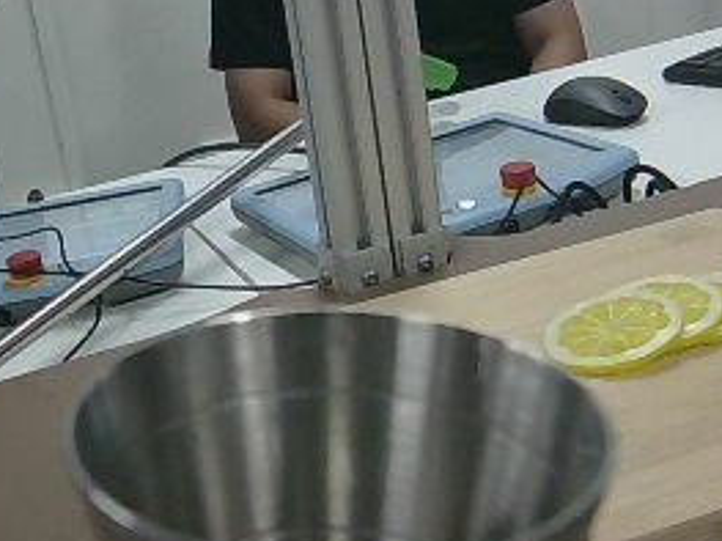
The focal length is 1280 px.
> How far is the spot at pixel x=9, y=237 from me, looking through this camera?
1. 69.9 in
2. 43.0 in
2
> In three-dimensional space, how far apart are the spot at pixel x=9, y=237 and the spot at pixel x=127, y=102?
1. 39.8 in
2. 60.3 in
2
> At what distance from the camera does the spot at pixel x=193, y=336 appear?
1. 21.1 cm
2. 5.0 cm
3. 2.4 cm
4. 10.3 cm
1
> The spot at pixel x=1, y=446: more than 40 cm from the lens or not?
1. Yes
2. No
1
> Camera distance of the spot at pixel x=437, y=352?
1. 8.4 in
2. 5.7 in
1
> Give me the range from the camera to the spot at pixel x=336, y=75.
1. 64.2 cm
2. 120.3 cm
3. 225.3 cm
1
